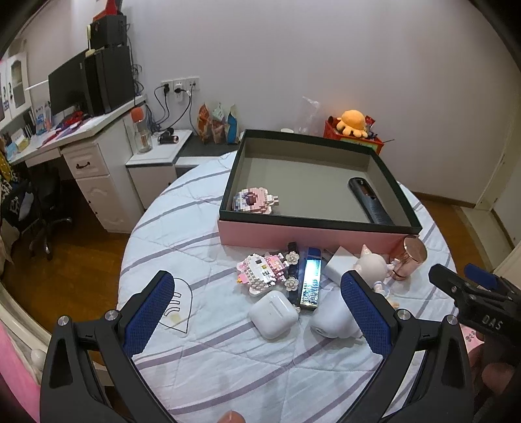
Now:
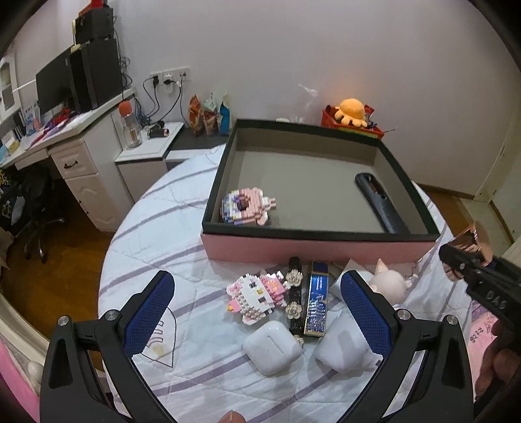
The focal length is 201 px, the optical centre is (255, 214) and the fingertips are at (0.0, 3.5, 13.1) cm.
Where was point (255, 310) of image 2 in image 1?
[260, 281]
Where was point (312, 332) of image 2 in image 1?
[307, 303]
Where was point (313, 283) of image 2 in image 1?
[308, 264]
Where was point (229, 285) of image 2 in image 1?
[239, 263]
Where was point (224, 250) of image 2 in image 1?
[236, 236]
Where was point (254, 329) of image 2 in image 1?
[258, 299]
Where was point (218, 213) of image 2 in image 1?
[231, 207]
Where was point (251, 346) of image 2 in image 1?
[256, 312]
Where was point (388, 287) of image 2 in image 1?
[371, 267]
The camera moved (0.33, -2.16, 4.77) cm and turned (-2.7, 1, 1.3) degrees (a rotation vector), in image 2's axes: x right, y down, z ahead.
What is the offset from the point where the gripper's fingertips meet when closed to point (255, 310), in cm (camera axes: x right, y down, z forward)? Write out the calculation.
In image 1: (260, 281)
Lens distortion: too large to triangulate
Depth by eye ≈ 15.8 cm
Right of the camera ≈ 0.0 cm
Down from the camera ≈ 8.2 cm
Offset = (right, down, depth) − fingertips = (0.0, 8.2, 15.8) − (0.0, 3.5, 13.1) = (0.0, 4.7, 2.7) cm
If I closed now, would that point be between the fingertips? no
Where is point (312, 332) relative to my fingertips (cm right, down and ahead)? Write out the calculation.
In image 1: (307, 303)
Lens distortion: too large to triangulate
Depth by eye ≈ 15.4 cm
Right of the camera ≈ 5.1 cm
Down from the camera ≈ 10.7 cm
Offset = (right, down, depth) − fingertips = (5.1, 10.7, 15.4) − (0.0, 3.5, 13.1) = (5.1, 7.2, 2.3) cm
If I closed now, would that point be between the fingertips? no
